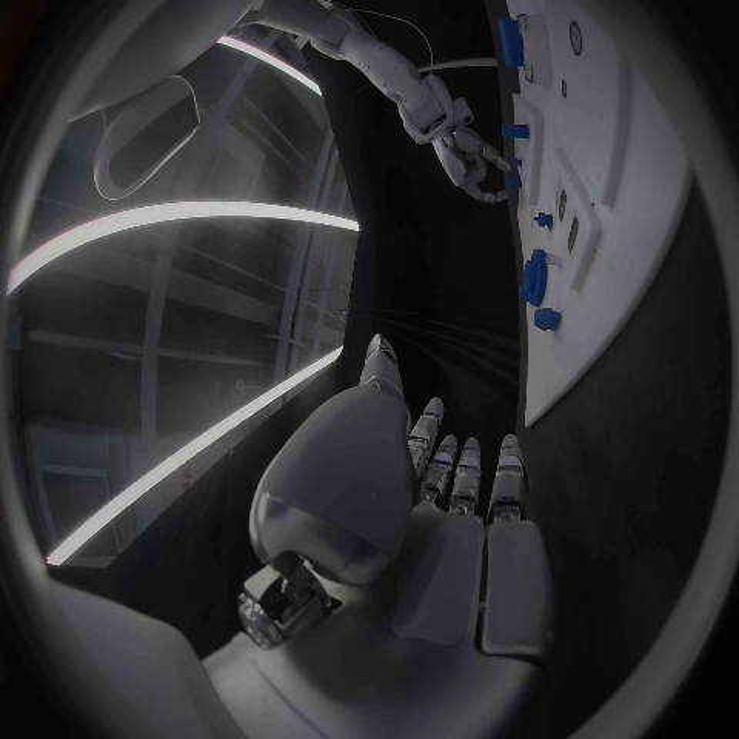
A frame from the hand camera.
**Pick the farther one: the point at (207, 264) or the point at (213, 207).**
point at (207, 264)

**Find the distance between the point at (216, 242) and the camera. (Unit: feet) Just the number.**
5.2

**Does the gap between the lens and the point at (197, 267) exceed 3 ft? (Y/N)**
Y.

**what is distance between the point at (207, 325) and the point at (219, 342)
(Unit: feet) Just the number.**
0.6

